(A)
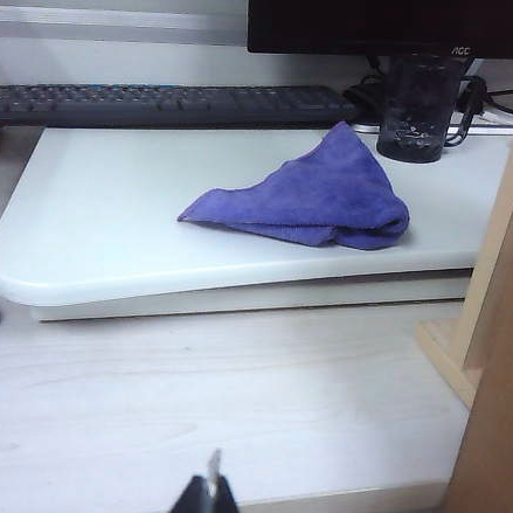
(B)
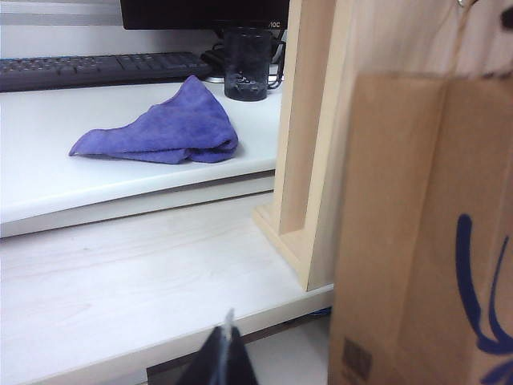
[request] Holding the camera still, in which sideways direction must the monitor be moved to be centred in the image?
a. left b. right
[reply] b.
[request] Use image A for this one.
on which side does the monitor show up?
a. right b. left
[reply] a.
